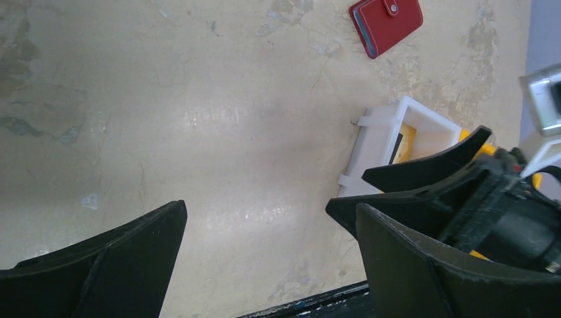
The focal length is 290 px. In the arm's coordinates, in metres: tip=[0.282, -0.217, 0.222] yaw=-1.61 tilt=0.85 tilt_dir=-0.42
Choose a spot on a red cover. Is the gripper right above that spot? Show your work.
Red cover: at (392, 16)
Going straight down, the gripper lands at: (207, 169)
Error right in the picture ~ 0.254 m
Error up in the picture ~ 0.212 m
Picture right, in the arm's axes = (cos(yaw), sin(yaw)) = (cos(-1.61), sin(-1.61)) = (-0.039, -0.999)
Picture up, in the arm's axes = (-sin(yaw), cos(yaw)) = (0.999, -0.039)
Move = error right * picture right + error up * picture up = 0.254 * (-0.039, -0.999) + 0.212 * (0.999, -0.039) = (0.202, -0.262) m
New position = tip + move = (0.282, -0.217) + (0.202, -0.262) = (0.484, -0.479) m
Distance to move = sqrt(0.202**2 + (-0.262)**2) = 0.331 m
Lined up (within 0.02 m)? 0.331 >= 0.02, so no
